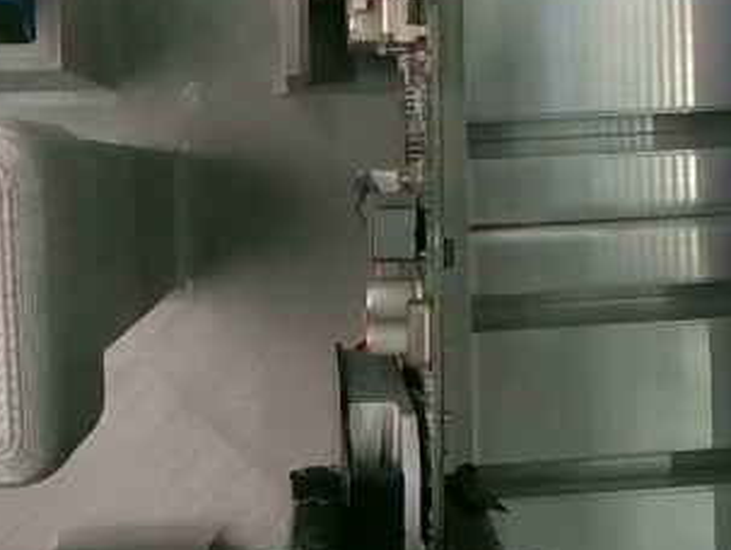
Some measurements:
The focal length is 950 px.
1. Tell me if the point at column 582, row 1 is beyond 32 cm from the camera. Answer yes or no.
no
